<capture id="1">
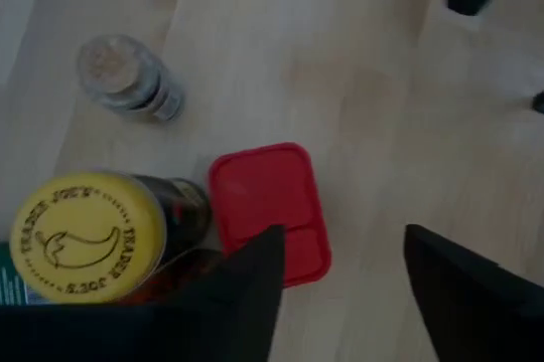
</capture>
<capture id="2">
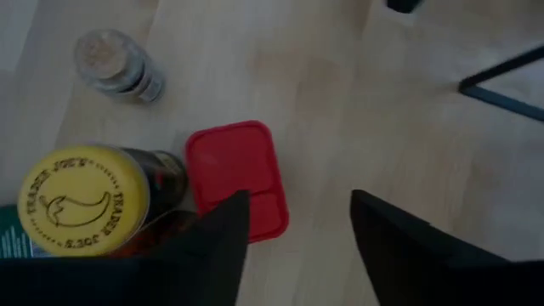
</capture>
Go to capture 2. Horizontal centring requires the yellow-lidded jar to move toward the right.
